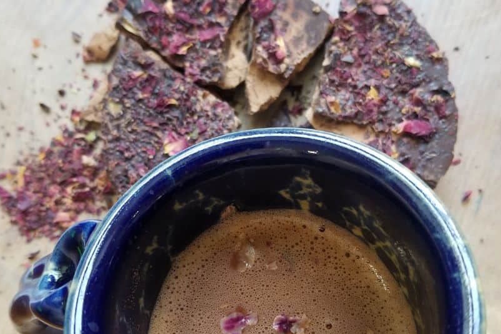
If I'm looking through this camera, how far away is the crushed rose petal pile? (in cm) A rough figure will do.
=> around 32 cm
Check which of the chocolate bark piece located at (x=154, y=115) and the mug handle is farther from the camera.
=> the chocolate bark piece
I'd like to know the width of the chocolate bark piece located at (x=154, y=115). (in cm) A rough figure will do.
=> around 4 cm
Could you work out the distance between the crushed rose petal pile located at (x=55, y=185) and the chocolate bark piece located at (x=154, y=115)? (in cm) A rough figure will do.
=> around 5 cm
